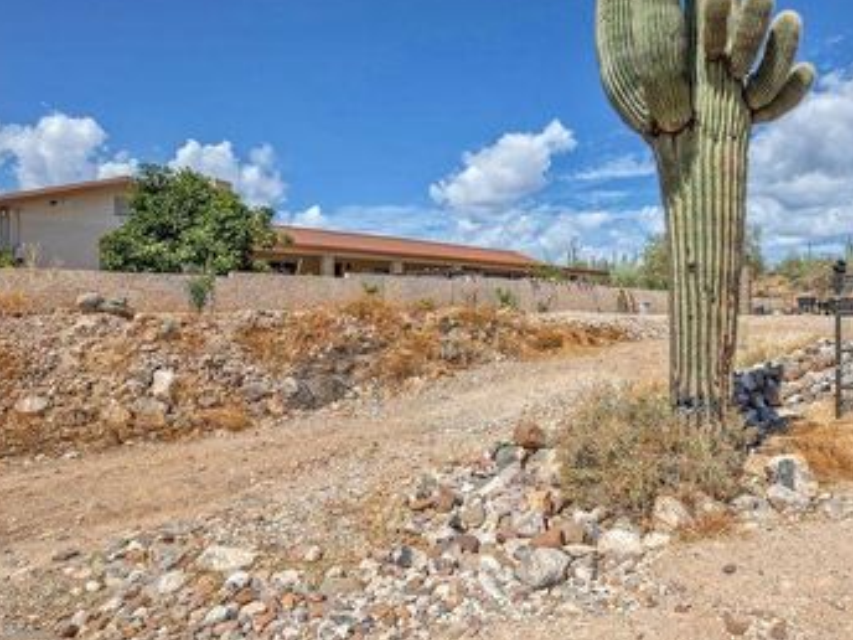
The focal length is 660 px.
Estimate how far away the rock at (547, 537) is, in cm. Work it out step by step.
Edges: (530, 539), (565, 542)
Physical size ≈ 20.8 cm
Size in pixels = √((565 - 530)² + (542 - 539)²) = 35 px
Distance from the camera = focal length · physical size / size in pixels = 660 · 20.8 / 35 = 392.2 cm
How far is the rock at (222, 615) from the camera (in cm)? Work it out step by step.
Edges: (201, 620), (237, 608)
Physical size ≈ 19.5 cm
Size in pixels = √((237 - 201)² + (620 - 608)²) = 38 px
Distance from the camera = focal length · physical size / size in pixels = 660 · 19.5 / 38 = 338.7 cm
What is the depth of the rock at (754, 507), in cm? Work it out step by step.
Edges: (731, 505), (779, 514)
Physical size ≈ 31.5 cm
Size in pixels = √((779 - 731)² + (514 - 505)²) = 49 px
Distance from the camera = focal length · physical size / size in pixels = 660 · 31.5 / 49 = 424.3 cm
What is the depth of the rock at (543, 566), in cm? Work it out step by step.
Edges: (517, 569), (569, 569)
Physical size ≈ 28.5 cm
Size in pixels = 569 - 517 = 52 px
Distance from the camera = focal length · physical size / size in pixels = 660 · 28.5 / 52 = 361.7 cm
